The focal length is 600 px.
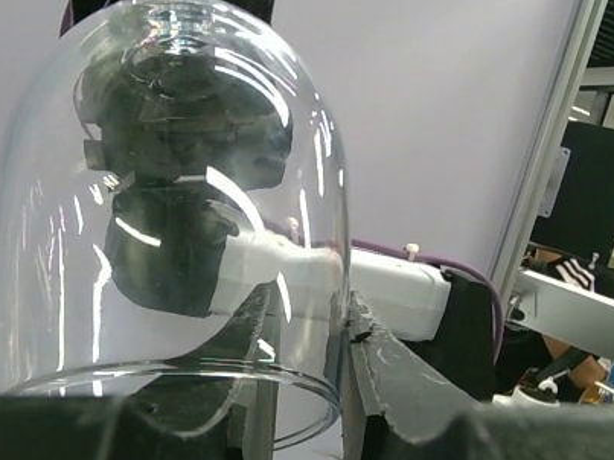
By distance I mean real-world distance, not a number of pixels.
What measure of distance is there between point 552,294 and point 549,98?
1.384ft

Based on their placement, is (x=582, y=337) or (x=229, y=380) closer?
(x=229, y=380)

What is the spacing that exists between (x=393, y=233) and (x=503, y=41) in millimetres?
298

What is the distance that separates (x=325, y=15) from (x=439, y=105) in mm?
193

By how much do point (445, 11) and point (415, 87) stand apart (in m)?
0.104

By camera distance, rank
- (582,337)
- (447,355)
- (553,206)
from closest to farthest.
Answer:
(447,355) → (553,206) → (582,337)

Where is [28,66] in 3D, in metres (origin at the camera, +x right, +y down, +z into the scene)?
(-0.308, -0.181, 0.654)

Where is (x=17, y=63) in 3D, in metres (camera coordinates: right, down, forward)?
(-0.318, -0.183, 0.651)

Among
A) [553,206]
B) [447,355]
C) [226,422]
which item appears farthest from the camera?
[553,206]

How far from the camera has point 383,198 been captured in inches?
31.29

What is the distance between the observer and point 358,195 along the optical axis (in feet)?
2.573

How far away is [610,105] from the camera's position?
5.017 metres

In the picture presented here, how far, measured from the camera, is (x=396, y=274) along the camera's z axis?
0.423m

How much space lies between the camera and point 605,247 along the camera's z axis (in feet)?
2.984

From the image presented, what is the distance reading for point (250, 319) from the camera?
0.117m

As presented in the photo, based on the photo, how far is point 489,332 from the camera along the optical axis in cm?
44.2

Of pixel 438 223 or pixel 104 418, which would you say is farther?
pixel 438 223

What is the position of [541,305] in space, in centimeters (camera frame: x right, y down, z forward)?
(44.8, 14.4, 112.8)

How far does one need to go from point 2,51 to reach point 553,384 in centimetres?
139.9

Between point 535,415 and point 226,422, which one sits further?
point 226,422

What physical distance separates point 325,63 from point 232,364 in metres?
0.680

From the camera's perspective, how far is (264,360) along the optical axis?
4.13 inches

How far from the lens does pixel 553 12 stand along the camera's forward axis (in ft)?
2.631
